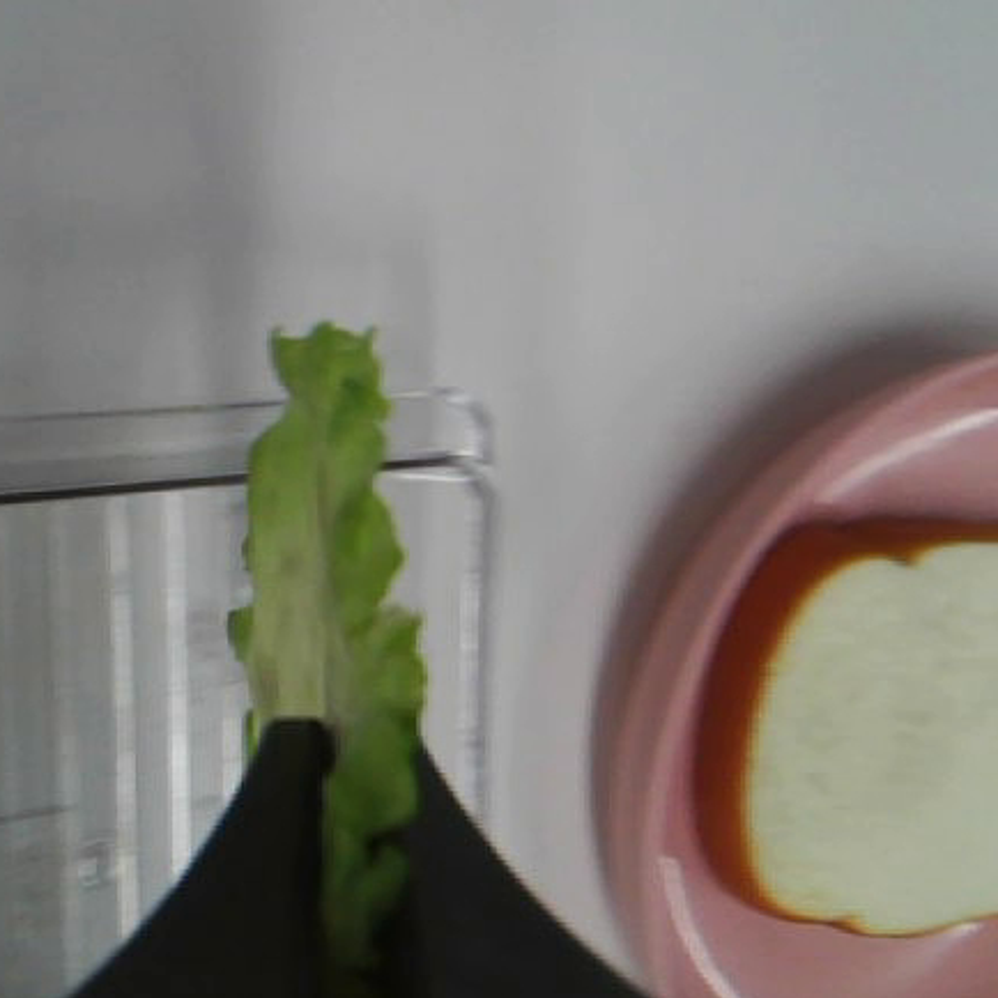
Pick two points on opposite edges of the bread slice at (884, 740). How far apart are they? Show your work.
Physical size ≈ 10.0 cm
Edge pixels: (884, 523), (884, 932)
Size in the image = 932 − 523 = 409 px
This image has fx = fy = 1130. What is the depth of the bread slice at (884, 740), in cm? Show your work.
Depth = focal length × physical size / size in the image = 1130 × 10.0 / 409 = 27.6 cm
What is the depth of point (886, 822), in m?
0.274
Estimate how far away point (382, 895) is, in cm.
8.4
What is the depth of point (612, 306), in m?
0.258
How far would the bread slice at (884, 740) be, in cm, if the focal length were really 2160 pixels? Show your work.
Depth = focal length × physical size / size in the image = 2160 × 10.0 / 409 = 52.8 cm
